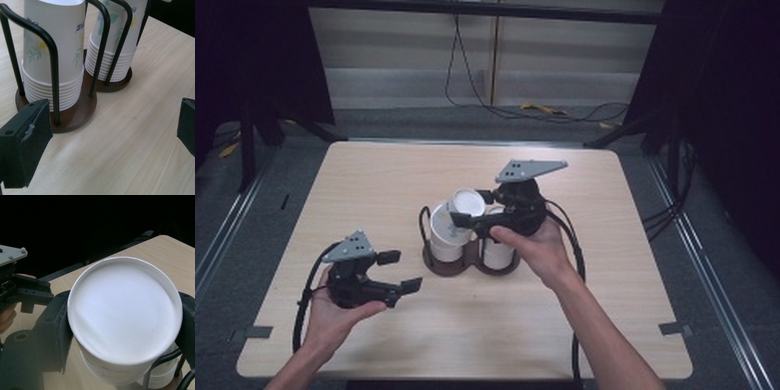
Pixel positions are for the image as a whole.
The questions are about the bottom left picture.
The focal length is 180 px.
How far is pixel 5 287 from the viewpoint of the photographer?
0.760 ft

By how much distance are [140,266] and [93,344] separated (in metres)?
0.046

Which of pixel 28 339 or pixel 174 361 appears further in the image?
pixel 174 361

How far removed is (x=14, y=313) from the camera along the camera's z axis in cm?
28.0

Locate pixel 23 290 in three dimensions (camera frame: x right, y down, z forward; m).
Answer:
(-0.102, -0.003, 0.247)

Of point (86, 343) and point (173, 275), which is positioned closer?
point (86, 343)

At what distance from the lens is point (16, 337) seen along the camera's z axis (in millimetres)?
68

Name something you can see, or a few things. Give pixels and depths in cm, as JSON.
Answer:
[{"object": "cup", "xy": [124, 313], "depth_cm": 8.4}]

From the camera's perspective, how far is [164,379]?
23.8 cm

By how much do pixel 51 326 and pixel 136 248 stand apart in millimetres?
533

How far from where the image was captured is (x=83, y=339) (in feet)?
0.258

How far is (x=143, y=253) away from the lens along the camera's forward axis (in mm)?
533

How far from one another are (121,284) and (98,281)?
1.2 centimetres

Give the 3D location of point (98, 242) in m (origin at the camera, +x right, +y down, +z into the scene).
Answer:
(0.009, -0.302, 1.068)

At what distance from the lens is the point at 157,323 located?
0.082 metres

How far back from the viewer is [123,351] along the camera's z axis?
77 millimetres

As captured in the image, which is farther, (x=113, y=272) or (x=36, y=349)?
(x=113, y=272)
